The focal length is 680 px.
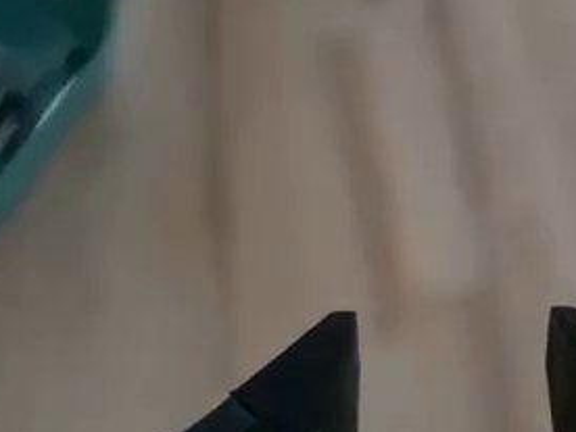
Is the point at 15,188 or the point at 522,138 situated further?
the point at 522,138

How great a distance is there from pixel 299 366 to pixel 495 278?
29.7cm

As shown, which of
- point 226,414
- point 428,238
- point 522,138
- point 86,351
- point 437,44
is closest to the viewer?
point 226,414

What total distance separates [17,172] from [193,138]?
91mm

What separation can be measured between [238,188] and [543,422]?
196 mm

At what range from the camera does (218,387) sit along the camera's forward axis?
1.023ft

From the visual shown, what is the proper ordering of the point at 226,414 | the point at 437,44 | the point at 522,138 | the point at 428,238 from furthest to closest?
the point at 437,44
the point at 522,138
the point at 428,238
the point at 226,414

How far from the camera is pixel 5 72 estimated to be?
0.37m

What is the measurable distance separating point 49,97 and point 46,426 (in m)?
0.17

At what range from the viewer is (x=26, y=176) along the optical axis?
0.33 metres

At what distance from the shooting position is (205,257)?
342 millimetres

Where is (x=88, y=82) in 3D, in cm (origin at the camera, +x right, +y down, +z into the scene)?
(-9.7, -6.6, 35.2)

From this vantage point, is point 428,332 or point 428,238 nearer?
point 428,332

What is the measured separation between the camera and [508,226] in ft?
1.23

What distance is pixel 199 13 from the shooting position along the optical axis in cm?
42.0

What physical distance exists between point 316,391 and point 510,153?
0.36 metres

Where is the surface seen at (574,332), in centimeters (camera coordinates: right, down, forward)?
(4.0, 1.6, 8.9)

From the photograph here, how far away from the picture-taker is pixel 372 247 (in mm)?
357

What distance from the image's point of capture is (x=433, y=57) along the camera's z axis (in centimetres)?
43.2

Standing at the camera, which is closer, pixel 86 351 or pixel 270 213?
pixel 86 351

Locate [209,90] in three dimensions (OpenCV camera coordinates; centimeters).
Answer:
(-4.3, -7.1, 39.3)

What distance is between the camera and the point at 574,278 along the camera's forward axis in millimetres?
364

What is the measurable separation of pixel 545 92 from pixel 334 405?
403 millimetres
